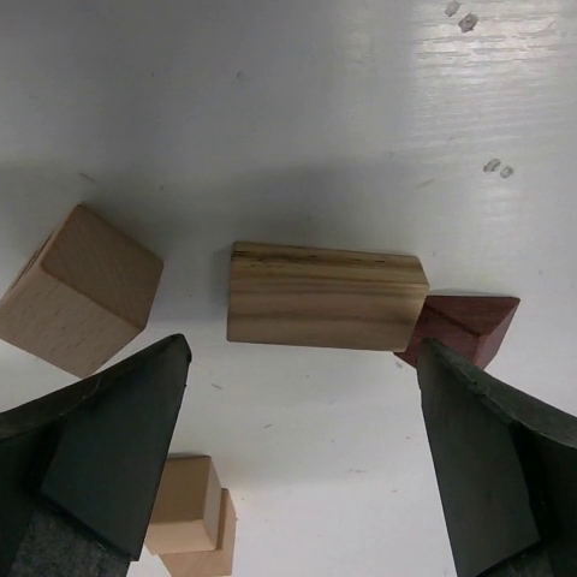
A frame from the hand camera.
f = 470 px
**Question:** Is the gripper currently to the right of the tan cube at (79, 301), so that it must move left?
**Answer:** yep

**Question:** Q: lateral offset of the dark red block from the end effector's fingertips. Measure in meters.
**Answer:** right: 0.056

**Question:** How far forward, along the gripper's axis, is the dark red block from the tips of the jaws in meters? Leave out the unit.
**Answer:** 0.008

